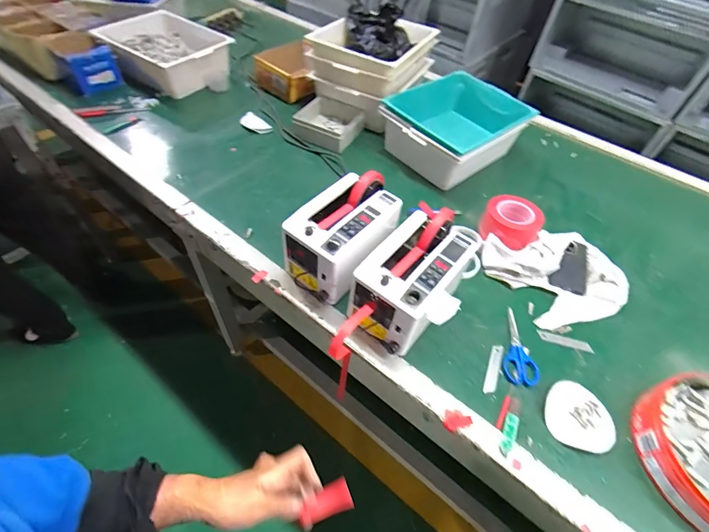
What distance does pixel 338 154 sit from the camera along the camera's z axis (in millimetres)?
1036

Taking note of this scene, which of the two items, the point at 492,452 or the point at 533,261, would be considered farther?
the point at 533,261

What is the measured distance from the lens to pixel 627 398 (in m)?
0.645

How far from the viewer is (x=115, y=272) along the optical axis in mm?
1506

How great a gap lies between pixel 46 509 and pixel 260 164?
867mm

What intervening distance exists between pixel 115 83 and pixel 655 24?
1.707m

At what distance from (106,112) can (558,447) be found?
1317mm

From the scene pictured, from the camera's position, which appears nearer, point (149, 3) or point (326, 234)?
point (326, 234)

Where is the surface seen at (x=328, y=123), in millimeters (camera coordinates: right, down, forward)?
(-79, -431, 1104)

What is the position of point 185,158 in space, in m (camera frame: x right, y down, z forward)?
(-0.453, -0.289, 0.980)

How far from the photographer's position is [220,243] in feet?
2.612

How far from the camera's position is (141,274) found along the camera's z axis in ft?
5.046

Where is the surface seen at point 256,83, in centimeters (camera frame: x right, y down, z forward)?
(-30.5, -56.8, 113.3)

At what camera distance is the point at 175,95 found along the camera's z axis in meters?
1.128

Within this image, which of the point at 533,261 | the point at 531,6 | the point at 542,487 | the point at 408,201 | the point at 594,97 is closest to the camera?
the point at 542,487

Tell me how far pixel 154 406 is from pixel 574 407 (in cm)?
140.9

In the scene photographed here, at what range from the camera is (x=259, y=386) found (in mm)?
1423

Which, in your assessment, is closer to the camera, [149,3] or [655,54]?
[149,3]

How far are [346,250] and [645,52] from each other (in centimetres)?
138.8

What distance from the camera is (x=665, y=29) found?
1.185 metres

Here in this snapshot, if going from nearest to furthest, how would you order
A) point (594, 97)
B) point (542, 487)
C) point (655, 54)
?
point (542, 487) → point (655, 54) → point (594, 97)

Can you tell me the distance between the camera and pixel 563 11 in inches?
50.32

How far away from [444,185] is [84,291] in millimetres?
1500
